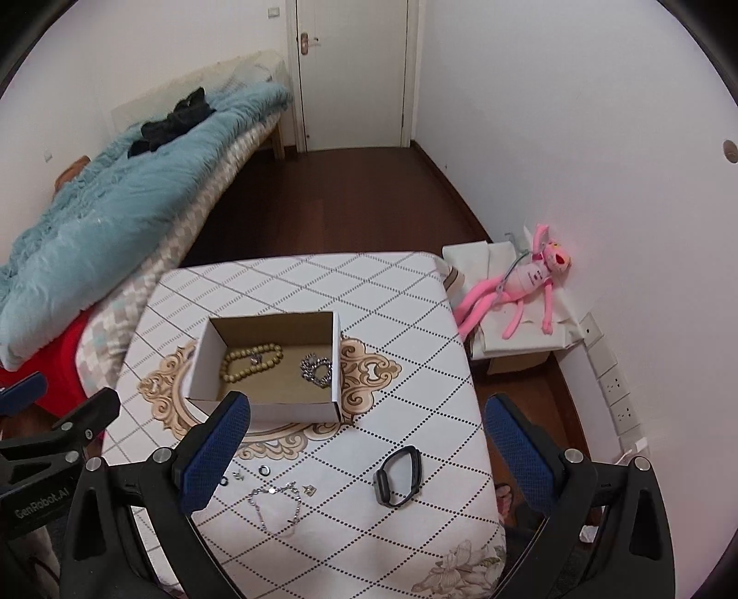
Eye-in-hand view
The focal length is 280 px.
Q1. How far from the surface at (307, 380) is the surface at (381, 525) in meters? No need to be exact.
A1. Around 0.21m

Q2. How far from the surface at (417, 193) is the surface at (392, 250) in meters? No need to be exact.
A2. Around 0.58m

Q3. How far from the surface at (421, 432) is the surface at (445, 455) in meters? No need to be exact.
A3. Around 0.04m

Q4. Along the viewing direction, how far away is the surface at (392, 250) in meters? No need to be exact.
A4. Around 1.22m

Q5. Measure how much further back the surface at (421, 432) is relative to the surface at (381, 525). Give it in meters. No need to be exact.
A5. Around 0.07m

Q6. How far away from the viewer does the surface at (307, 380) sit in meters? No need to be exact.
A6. Around 0.36m

